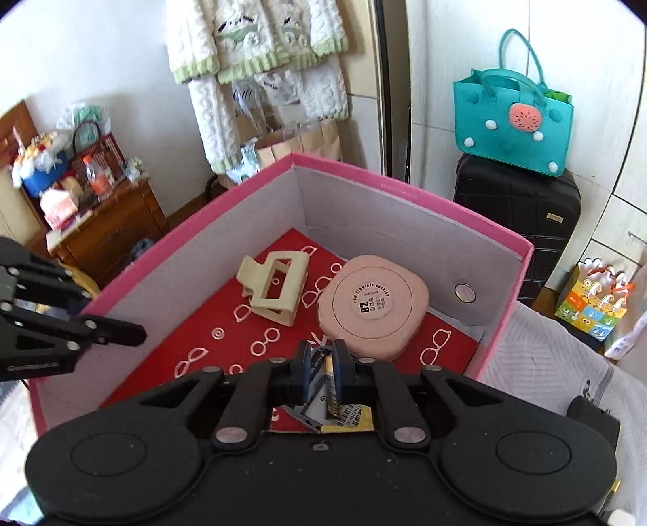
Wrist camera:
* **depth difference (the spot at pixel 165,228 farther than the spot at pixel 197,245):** 82.3 cm.
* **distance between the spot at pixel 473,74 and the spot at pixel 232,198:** 72.1 cm.
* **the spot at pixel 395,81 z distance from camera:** 83.4 cm.
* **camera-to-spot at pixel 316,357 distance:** 20.8 cm.
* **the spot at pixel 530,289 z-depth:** 75.2 cm.
